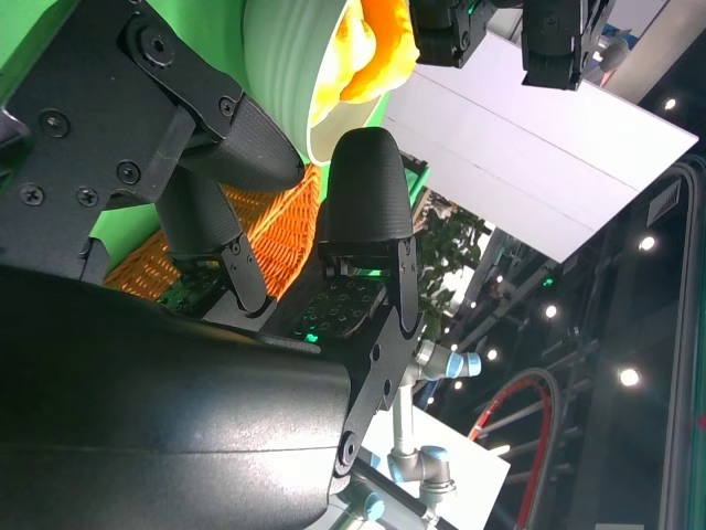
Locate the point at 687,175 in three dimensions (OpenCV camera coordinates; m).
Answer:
(3.124, -0.848, 4.037)

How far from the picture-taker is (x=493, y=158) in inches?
104.82

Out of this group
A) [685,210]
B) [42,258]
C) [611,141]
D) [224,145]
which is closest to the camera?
[42,258]

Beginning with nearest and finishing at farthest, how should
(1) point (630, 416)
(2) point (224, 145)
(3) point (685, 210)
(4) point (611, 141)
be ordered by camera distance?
(2) point (224, 145) → (4) point (611, 141) → (1) point (630, 416) → (3) point (685, 210)

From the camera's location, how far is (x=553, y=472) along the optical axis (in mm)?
4060

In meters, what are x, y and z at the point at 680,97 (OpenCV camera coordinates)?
(3.752, -1.950, 4.966)

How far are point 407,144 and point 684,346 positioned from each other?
2432mm

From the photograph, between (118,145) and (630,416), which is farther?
(630,416)

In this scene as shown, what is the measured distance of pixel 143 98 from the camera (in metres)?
0.067

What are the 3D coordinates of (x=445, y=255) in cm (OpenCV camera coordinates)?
(91.7, -9.0, 463.2)

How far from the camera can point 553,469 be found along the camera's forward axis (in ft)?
13.360

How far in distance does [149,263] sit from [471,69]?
2.465 meters

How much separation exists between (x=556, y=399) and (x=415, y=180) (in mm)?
4094

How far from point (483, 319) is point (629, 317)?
7.290ft

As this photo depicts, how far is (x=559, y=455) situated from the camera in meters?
4.151

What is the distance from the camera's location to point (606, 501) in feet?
10.576

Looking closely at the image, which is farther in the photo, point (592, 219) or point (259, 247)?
point (592, 219)

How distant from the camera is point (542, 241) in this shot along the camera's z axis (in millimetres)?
2865

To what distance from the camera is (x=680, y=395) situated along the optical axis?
9.213 ft

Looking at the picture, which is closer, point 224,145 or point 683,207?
point 224,145

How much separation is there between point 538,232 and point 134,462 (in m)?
3.048

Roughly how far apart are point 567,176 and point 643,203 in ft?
10.222

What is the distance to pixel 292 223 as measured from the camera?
515 millimetres
